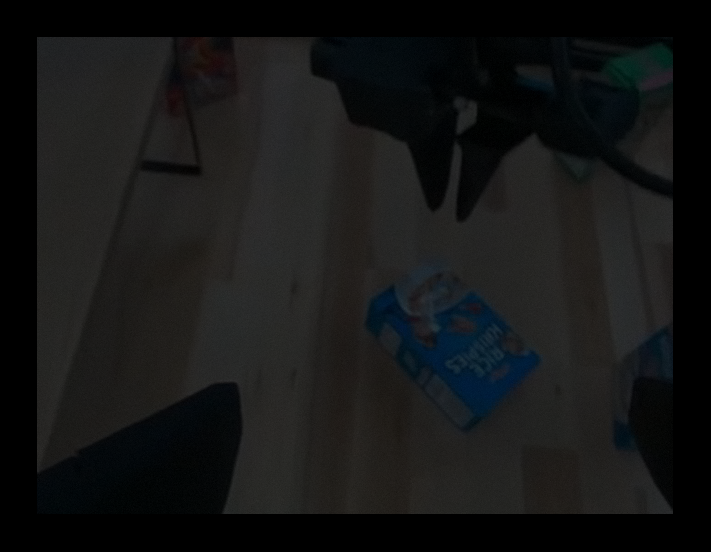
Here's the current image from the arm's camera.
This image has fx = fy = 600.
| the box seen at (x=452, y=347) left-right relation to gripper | Right |
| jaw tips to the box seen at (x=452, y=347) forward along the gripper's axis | 31.7 cm |
